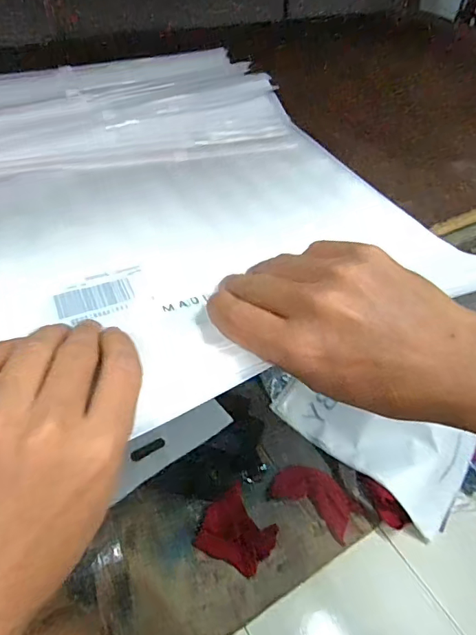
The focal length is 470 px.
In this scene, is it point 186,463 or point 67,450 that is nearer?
point 67,450

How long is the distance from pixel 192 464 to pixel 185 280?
712 mm

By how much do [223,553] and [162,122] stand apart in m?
0.75

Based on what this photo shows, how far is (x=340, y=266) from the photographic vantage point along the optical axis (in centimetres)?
23.2

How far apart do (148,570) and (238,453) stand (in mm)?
256

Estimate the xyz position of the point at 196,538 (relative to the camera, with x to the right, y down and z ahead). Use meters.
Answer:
(-0.077, 0.393, 0.882)

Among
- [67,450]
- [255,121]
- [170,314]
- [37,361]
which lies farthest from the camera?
[255,121]

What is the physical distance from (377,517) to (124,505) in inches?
18.51

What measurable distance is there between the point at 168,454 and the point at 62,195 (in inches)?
27.26

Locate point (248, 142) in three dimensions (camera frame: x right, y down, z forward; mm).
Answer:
(10, -171, 441)

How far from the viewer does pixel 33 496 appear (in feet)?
0.60

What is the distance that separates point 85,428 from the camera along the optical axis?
0.19m

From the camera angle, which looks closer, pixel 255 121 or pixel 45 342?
pixel 45 342

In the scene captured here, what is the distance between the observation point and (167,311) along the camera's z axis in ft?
0.94

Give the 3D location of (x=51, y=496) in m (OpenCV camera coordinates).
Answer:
(-0.073, 0.069, 0.185)

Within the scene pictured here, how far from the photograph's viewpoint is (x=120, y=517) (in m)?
0.86

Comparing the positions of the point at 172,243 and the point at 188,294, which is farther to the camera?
the point at 172,243

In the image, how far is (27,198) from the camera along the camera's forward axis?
0.35 metres

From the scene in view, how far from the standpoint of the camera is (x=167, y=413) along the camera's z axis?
22.9 cm

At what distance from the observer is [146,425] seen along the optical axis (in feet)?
0.73

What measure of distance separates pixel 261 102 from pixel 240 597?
30.75 inches

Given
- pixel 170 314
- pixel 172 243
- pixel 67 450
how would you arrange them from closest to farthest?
pixel 67 450 → pixel 170 314 → pixel 172 243

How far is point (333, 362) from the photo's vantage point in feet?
0.73
